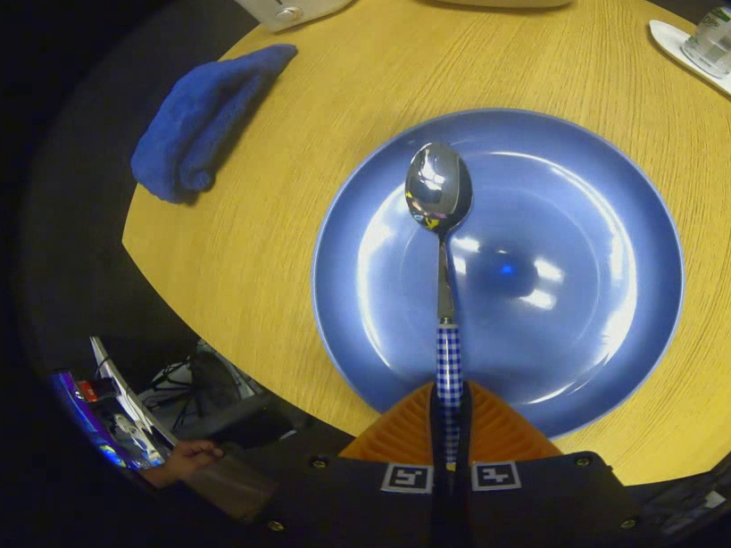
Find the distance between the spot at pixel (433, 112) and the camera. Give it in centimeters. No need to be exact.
17 centimeters.

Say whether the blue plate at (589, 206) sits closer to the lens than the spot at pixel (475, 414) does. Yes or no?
No.

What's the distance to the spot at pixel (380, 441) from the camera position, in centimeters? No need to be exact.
9 centimeters.

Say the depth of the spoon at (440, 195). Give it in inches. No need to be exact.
6 inches.

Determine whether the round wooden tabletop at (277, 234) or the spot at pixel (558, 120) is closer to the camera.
The spot at pixel (558, 120).

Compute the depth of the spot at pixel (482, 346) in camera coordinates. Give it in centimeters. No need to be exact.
16 centimeters.

